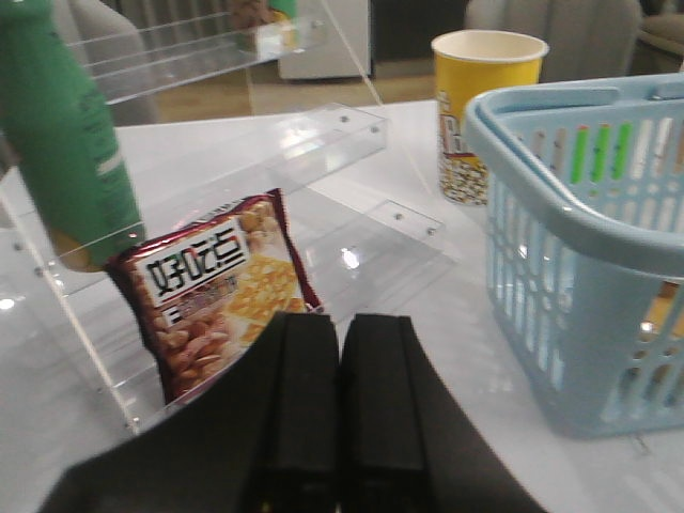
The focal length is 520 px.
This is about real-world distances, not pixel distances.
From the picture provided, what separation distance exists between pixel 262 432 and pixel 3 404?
0.432 meters

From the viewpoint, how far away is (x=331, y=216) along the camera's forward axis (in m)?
0.632

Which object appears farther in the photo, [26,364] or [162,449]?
[26,364]

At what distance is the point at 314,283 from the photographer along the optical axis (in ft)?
1.713

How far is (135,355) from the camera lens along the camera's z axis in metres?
0.448

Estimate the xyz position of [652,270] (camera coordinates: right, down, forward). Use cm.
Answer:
(14.4, 1.8, 24.6)

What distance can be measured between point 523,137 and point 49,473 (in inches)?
16.84

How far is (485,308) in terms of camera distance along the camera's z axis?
1.585ft

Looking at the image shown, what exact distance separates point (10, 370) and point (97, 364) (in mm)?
155

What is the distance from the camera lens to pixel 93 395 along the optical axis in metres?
0.412

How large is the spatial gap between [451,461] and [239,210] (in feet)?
1.125

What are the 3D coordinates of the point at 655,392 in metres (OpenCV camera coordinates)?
(0.200, 0.103, 0.339)

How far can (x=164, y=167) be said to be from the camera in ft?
2.491

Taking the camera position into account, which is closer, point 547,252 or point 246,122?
point 547,252

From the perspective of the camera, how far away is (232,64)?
18.75 inches

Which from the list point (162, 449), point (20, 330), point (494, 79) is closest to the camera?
point (162, 449)

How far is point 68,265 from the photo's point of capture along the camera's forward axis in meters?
0.366

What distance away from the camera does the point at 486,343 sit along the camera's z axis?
17.54 inches

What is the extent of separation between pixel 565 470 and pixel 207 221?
29.8 centimetres

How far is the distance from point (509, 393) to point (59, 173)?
0.353m

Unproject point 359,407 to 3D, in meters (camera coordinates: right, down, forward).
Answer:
(0.003, 0.027, 0.082)

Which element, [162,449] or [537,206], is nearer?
[162,449]

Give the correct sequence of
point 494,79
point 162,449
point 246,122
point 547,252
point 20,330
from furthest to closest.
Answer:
1. point 246,122
2. point 494,79
3. point 20,330
4. point 547,252
5. point 162,449
